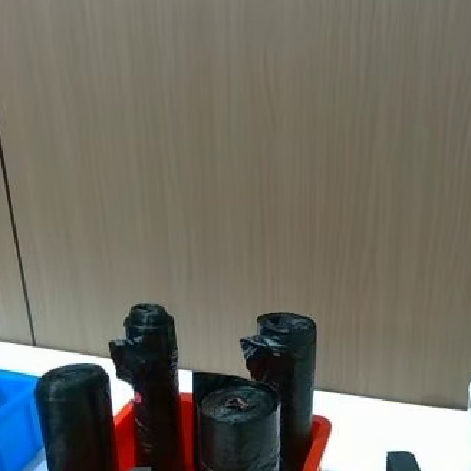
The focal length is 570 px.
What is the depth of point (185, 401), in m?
0.501
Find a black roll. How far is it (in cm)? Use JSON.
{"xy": [73, 392], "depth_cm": 33.4}
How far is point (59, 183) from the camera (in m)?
0.670
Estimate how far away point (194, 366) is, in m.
0.705
